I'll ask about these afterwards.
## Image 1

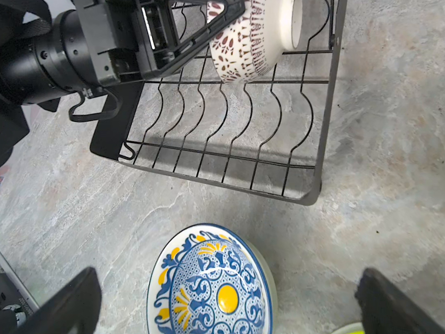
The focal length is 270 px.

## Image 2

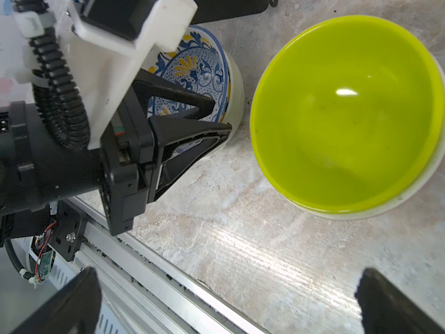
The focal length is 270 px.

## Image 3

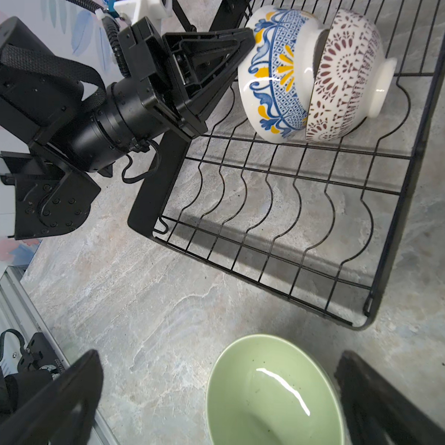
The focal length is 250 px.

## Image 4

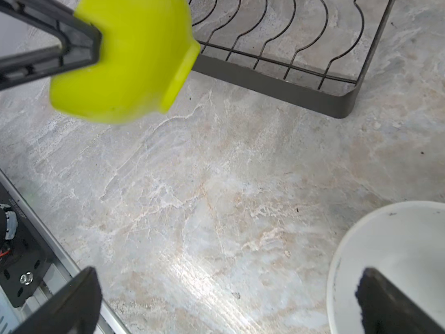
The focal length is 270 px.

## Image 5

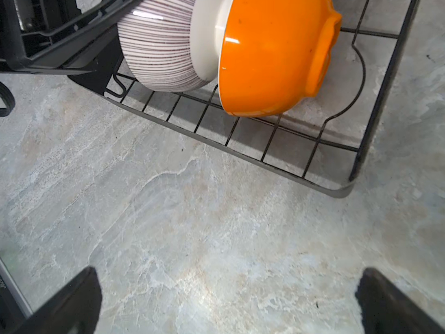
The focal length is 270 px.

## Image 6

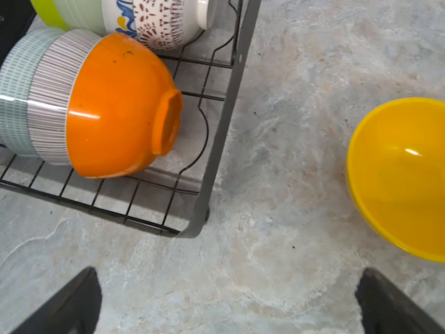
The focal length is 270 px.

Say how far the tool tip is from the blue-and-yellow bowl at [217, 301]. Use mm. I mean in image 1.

The blue-and-yellow bowl at [217, 301] is 208mm away.

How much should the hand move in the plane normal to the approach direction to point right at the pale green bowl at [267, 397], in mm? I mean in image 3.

The offset is 47mm right and 185mm down.

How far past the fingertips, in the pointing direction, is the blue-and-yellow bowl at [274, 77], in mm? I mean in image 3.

Close to 194mm.

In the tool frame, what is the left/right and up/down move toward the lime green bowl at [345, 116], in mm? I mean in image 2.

Roughly 84mm right and 2mm up.

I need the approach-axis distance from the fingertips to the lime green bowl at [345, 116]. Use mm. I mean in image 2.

Around 127mm forward.

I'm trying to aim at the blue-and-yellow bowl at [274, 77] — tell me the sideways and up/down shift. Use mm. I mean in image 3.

That's 45mm right and 96mm up.

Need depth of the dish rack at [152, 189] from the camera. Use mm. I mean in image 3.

It's 367mm away.

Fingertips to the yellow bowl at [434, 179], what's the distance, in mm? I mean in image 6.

That's about 226mm.

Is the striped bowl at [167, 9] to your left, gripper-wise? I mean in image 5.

yep

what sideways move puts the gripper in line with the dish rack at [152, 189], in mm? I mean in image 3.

About 106mm left.

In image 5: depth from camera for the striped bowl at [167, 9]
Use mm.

164mm.

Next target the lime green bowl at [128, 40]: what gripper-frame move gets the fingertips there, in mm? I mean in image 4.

Approximately 56mm left, 61mm up and 85mm forward.

